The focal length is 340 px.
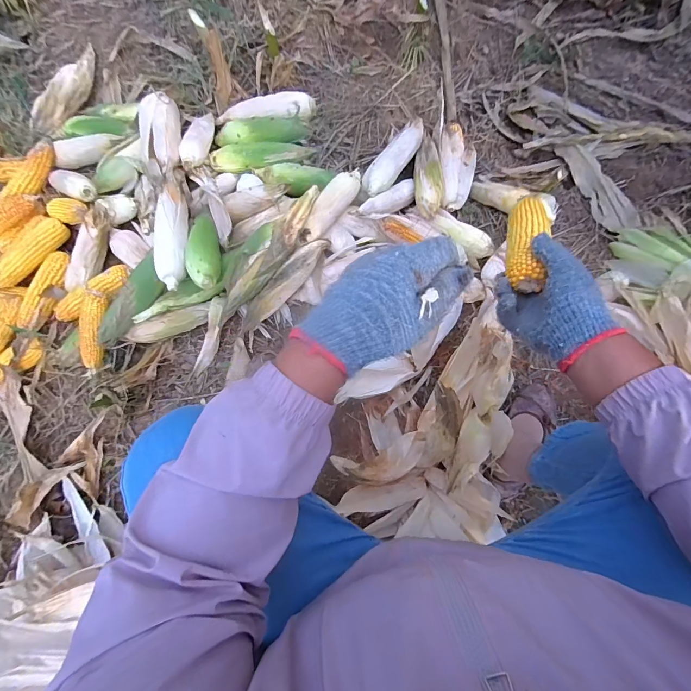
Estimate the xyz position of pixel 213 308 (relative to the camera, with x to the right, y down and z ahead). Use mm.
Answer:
(-301, -85, 786)

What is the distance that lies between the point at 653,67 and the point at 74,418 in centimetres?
187.1

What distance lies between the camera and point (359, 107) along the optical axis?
3.155 feet

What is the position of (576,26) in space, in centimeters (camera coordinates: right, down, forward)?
(72.4, -100.2, 107.9)

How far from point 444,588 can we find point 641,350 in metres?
0.286

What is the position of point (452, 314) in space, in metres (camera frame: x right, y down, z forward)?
(0.237, -0.068, 0.764)

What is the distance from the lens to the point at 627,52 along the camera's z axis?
1.048m

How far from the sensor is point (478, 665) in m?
0.181

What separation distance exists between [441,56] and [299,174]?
1.982 feet

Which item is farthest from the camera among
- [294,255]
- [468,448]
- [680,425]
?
[294,255]

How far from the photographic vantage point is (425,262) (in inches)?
10.23

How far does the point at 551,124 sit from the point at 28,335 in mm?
1409

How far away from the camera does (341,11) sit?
3.488 feet

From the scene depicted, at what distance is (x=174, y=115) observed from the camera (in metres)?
0.891

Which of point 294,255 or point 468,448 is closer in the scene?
point 468,448

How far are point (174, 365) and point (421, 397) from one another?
585mm

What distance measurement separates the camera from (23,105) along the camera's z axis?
40.26 inches

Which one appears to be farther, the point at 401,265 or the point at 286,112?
the point at 286,112

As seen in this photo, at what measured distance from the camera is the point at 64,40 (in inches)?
43.34

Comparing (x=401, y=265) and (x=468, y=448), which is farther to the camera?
(x=468, y=448)

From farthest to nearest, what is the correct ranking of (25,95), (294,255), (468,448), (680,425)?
(25,95) → (294,255) → (468,448) → (680,425)

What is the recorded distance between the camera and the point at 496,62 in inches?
41.19

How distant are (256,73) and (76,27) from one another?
0.689 m
